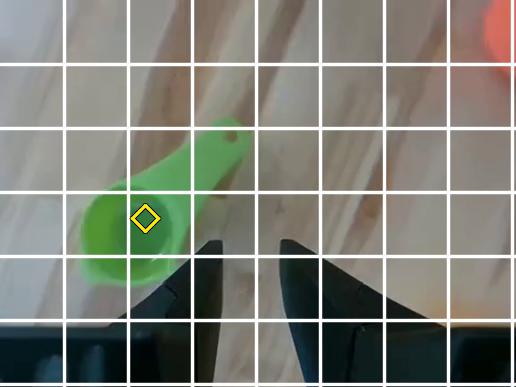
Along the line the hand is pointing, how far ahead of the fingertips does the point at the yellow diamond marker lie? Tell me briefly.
13.3 centimeters ahead.

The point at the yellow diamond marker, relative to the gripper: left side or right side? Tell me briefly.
Looks like left.

